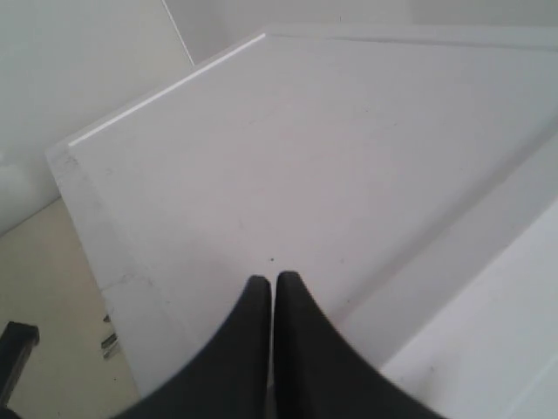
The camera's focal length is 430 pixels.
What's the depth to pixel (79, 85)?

75.6 cm

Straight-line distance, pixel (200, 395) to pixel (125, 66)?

83.5 cm

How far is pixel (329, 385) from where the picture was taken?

6.8 cm

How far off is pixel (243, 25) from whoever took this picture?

75.9 cm

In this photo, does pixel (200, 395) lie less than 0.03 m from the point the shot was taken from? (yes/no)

no

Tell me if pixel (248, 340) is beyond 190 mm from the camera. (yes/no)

no

